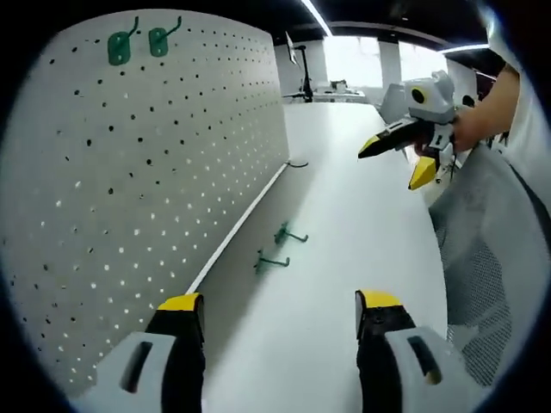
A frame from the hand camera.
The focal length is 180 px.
From the lens, point column 146, row 107 is about 127 millimetres away.
From the lens, the white pegboard seen at column 147, row 172 is about 150 millimetres away.
From the viewpoint of this photo, point column 274, row 326 is 181 millimetres away.
The white table seen at column 361, row 249 has a depth from the camera of 245 millimetres.
Checking point column 291, row 234 against point column 392, row 278, the farther from the camera turns out to be point column 291, row 234.
From the viewpoint of this photo, point column 326, row 252 is 254 millimetres away.
The depth at point column 381, row 76 is 3490 millimetres.
The distance of point column 146, row 107 from the white table seen at column 361, row 249 is about 325 millimetres.
